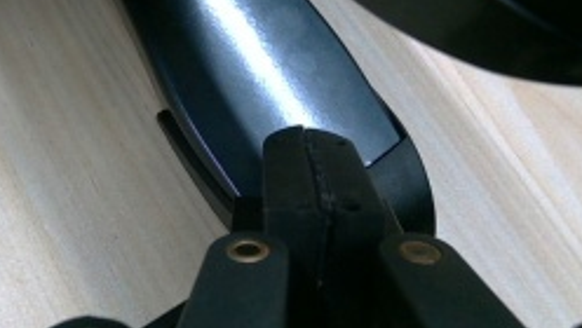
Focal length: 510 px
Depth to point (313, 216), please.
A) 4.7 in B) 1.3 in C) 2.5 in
C)
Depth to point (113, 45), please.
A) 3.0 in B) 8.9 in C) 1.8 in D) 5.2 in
D)
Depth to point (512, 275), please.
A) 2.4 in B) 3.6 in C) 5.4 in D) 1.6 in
C)
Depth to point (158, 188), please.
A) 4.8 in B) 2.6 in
A)
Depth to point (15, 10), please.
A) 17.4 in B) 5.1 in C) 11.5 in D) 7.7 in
B)
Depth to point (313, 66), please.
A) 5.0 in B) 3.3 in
A)
